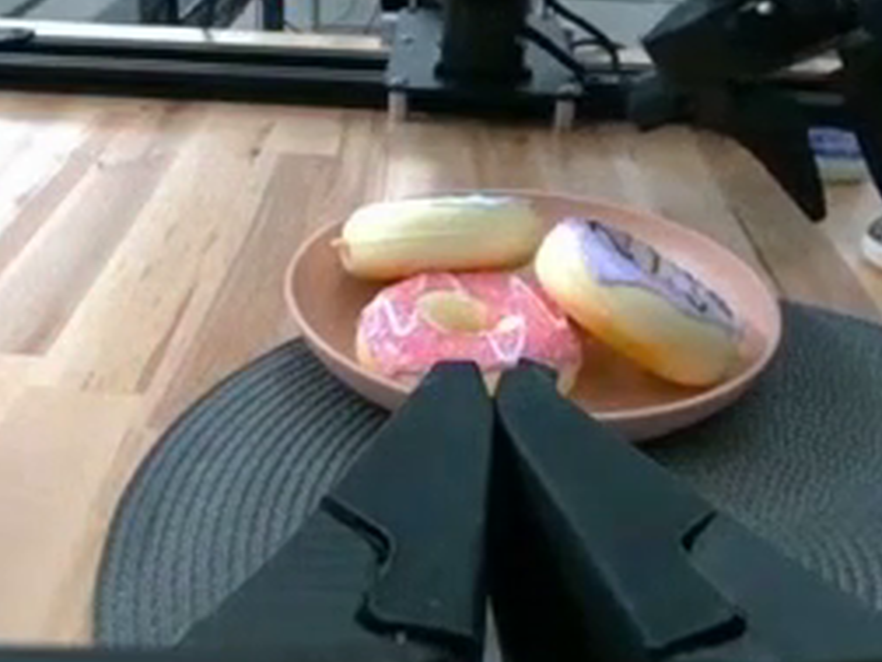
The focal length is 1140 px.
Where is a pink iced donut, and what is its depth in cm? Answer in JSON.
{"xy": [477, 320], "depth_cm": 40.5}
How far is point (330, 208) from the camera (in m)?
0.60
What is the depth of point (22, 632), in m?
0.30
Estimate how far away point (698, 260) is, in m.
0.49
